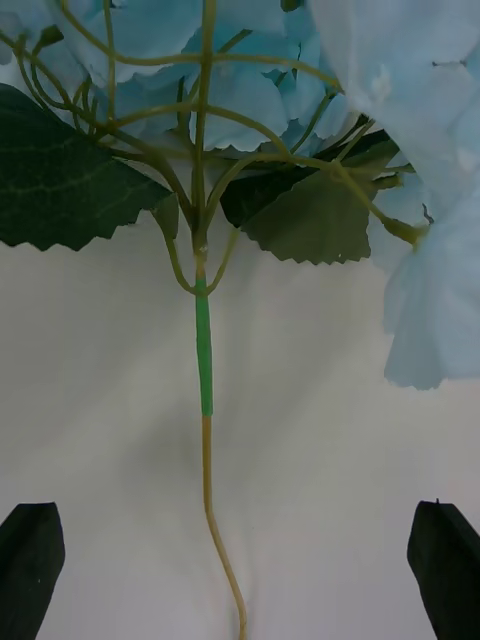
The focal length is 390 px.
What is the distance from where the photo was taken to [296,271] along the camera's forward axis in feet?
0.542

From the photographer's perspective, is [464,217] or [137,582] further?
[137,582]

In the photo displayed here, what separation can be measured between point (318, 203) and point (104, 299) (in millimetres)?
92

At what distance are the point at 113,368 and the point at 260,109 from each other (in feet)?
0.340

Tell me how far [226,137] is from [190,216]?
0.024 meters

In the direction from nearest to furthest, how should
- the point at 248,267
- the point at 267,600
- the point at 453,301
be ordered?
the point at 453,301 → the point at 248,267 → the point at 267,600

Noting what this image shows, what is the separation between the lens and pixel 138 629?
17.2cm

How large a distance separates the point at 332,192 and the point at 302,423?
0.101 meters

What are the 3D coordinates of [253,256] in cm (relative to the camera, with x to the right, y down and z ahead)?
(0.6, -2.6, 15.9)

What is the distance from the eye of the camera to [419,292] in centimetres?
7.8

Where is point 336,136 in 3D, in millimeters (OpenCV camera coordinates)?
(29, -54, 114)

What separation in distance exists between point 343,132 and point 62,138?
0.076m

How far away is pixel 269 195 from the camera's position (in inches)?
4.75

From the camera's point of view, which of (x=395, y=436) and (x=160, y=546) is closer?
(x=160, y=546)

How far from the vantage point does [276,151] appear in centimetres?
11.3

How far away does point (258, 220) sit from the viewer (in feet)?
0.513

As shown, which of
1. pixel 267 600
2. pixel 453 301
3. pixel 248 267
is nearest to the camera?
pixel 453 301

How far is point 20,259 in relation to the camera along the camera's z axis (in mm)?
136

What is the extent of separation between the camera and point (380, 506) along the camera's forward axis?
198 mm

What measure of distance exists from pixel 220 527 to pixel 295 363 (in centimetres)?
8.1

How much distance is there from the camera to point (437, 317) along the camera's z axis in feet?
0.231

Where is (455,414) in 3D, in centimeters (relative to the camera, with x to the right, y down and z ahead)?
(11.2, 4.9, 20.1)
